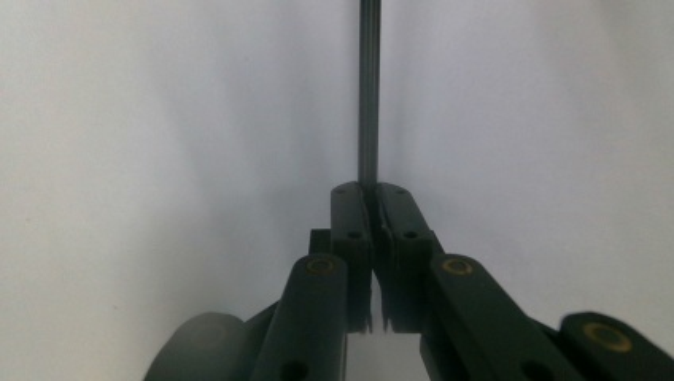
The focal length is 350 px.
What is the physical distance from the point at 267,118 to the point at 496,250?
0.089 metres

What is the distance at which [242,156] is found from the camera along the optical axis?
0.120 m

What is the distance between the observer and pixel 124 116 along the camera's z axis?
0.123m

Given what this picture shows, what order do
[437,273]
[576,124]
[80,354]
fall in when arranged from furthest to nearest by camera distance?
[80,354] > [576,124] > [437,273]

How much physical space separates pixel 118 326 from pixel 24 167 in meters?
0.069

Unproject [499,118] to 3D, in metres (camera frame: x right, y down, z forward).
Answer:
(0.053, -0.023, 0.111)

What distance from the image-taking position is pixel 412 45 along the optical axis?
112 mm

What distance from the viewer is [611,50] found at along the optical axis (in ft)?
0.348

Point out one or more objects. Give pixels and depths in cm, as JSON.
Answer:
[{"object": "rod", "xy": [367, 88], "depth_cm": 10.8}]

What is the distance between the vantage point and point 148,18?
0.120 meters

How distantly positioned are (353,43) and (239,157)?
0.179ft

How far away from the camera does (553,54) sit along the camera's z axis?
10.8 centimetres

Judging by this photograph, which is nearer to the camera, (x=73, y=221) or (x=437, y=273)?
(x=437, y=273)

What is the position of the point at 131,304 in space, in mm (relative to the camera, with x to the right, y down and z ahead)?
(-77, 43, 129)

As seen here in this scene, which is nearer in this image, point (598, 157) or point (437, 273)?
point (437, 273)

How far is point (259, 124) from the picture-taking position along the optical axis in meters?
0.119

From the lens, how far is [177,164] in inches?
4.84

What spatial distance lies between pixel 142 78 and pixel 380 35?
0.277ft
